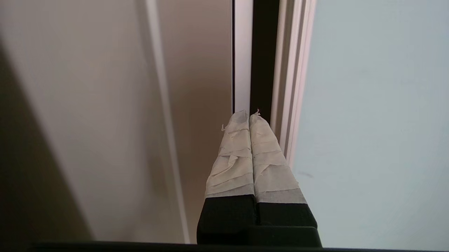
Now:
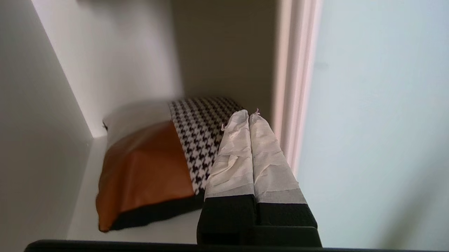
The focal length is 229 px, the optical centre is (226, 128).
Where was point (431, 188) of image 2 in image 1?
out of view
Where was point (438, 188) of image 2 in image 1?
out of view
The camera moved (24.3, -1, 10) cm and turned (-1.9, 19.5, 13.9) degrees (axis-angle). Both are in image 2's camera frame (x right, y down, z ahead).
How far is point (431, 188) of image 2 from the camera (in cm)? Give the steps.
In image 1: out of view, so can't triangulate
Depth by eye: about 48.4 cm
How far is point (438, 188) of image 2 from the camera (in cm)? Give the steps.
In image 1: out of view, so can't triangulate
Depth by eye: about 49.2 cm
